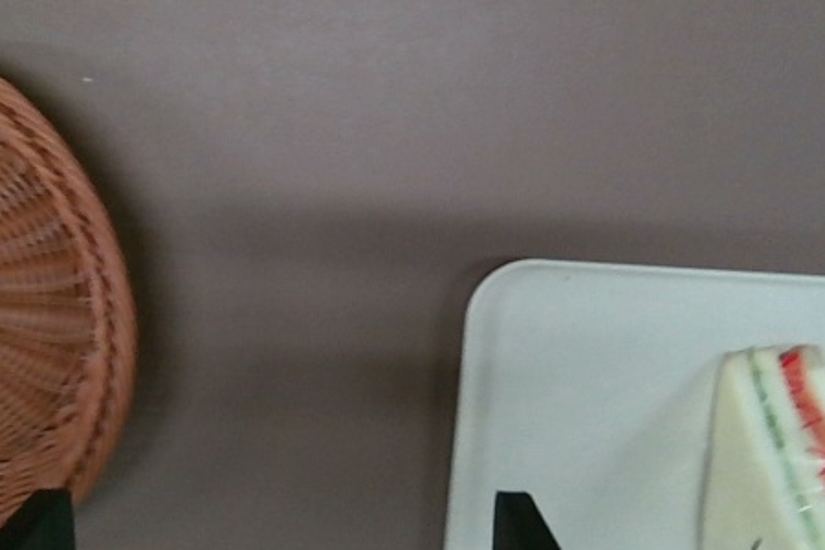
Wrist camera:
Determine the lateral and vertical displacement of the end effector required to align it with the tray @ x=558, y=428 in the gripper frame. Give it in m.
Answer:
Right 0.133 m and down 0.072 m
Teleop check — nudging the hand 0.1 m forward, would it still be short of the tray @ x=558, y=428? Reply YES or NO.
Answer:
YES
